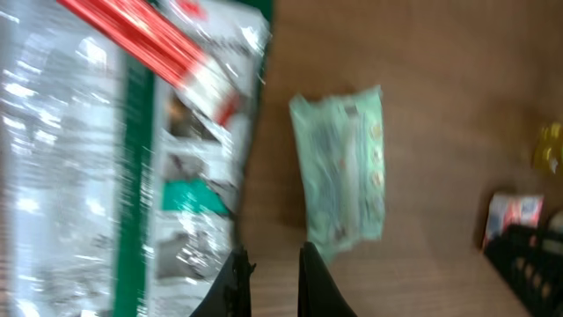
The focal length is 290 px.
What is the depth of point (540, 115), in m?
0.335
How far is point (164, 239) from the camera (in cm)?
18.3
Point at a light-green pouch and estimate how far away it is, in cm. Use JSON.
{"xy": [339, 122], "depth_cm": 19.8}
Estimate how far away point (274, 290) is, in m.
0.069
